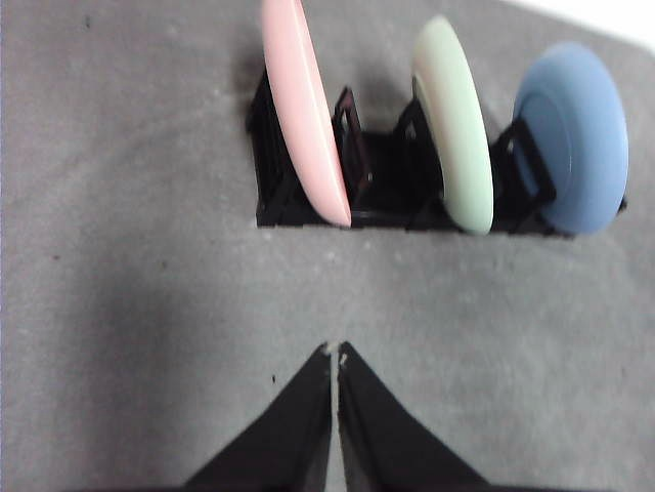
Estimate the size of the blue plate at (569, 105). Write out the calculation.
True size ≈ 17.9 cm
Edges: (551, 48), (600, 229)
Apparent size = √((600 − 551)² + (229 − 48)²) = 188 px
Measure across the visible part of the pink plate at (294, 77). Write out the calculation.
True size ≈ 3.4 cm
Edges: (279, 120), (328, 107)
Apparent size = √((328 − 279)² + (120 − 107)²) = 51 px
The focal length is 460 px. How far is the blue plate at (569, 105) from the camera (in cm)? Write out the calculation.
Depth = focal length × true size ÷ apparent size = 460 × 17.9 ÷ 188 = 43.8 cm
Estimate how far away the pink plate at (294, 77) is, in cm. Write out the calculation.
Depth = focal length × true size ÷ apparent size = 460 × 3.4 ÷ 51 = 30.7 cm
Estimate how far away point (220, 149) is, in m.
0.435
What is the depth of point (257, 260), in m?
0.398
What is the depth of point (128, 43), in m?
0.450
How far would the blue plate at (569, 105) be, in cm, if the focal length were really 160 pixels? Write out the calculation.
Depth = focal length × true size ÷ apparent size = 160 × 17.9 ÷ 188 = 15.2 cm
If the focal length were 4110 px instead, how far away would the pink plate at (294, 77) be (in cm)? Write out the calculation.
Depth = focal length × true size ÷ apparent size = 4110 × 3.4 ÷ 51 = 274.0 cm
